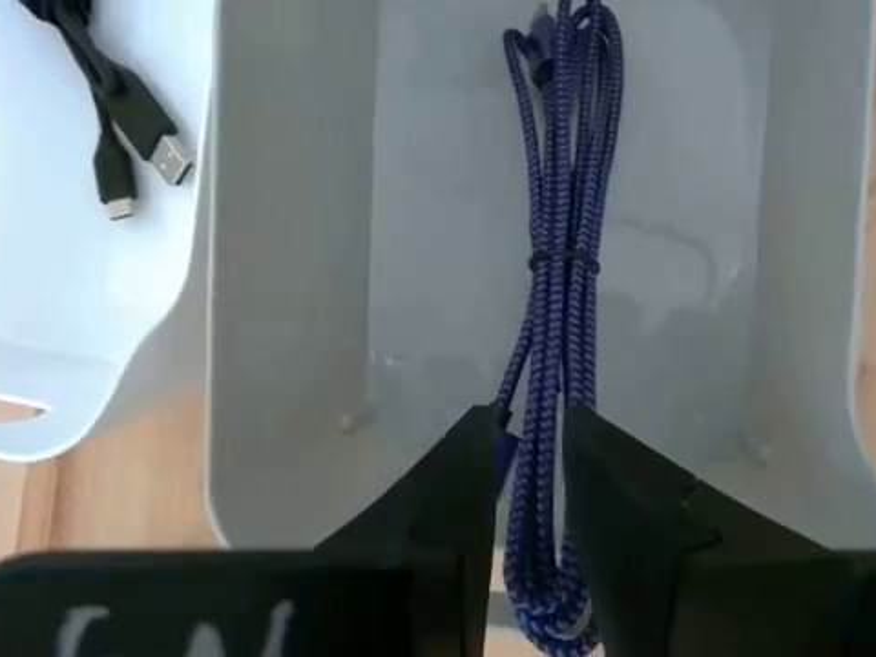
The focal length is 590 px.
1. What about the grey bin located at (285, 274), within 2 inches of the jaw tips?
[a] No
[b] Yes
a
